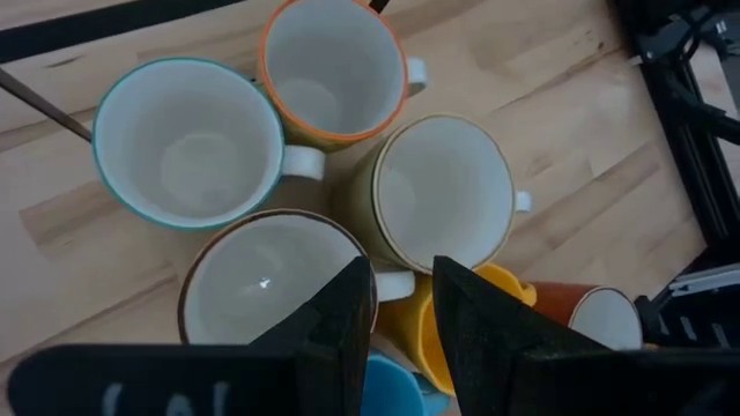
the point at 60,83 depth estimate: 28.1cm
the point at 428,123 depth estimate: 21.3cm
the point at 349,213 depth estimate: 24.1cm
the point at 192,286 depth estimate: 17.2cm
the point at 379,84 depth estimate: 23.2cm
the point at 347,370 depth estimate: 6.5cm
